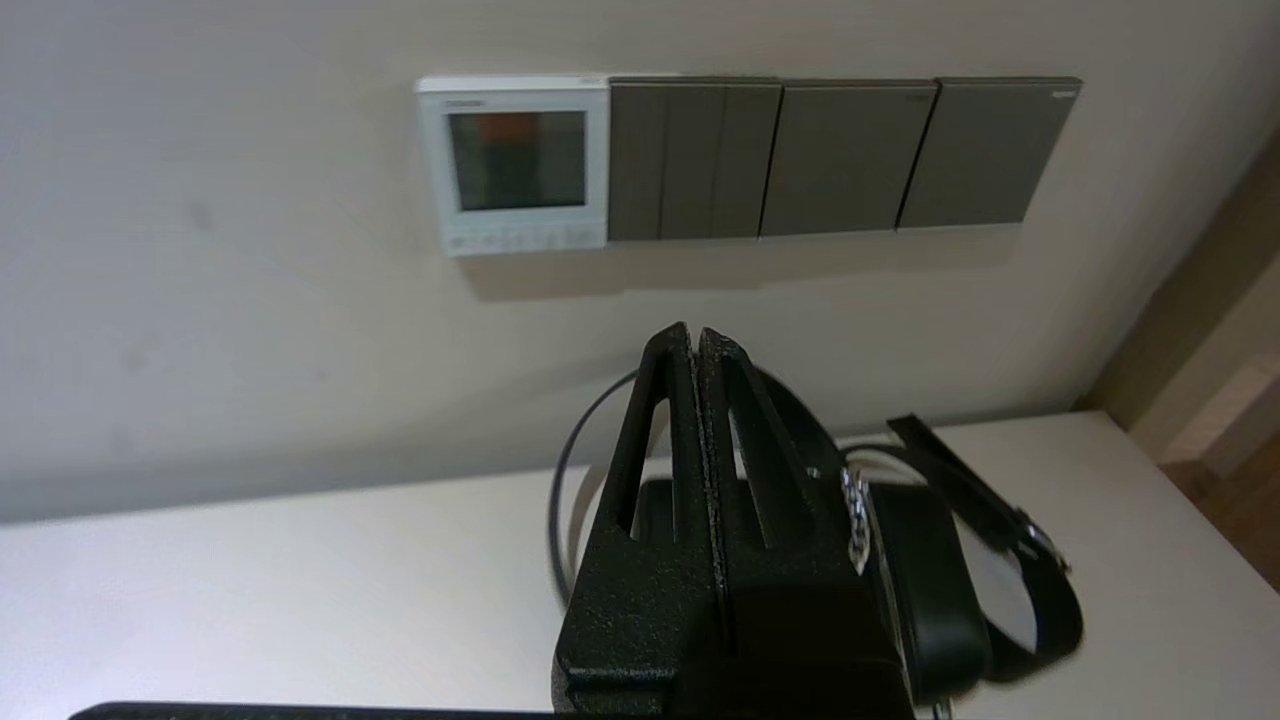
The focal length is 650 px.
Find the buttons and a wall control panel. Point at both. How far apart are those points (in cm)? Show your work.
Buttons: pixel (521, 238), depth: about 34.5 cm
Wall control panel: pixel (514, 163), depth: about 31.8 cm
Offset in the image plane: about 3.1 cm
Depth offset = 34.5 - 31.8 = 2.7 cm
Straight-line distance = sqrt(offset in the image plane^2 + depth offset^2) = sqrt(3.1^2 + 2.7^2) = 4.1 cm
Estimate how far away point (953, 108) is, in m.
0.34
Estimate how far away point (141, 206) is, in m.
0.32
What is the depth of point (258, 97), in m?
0.29
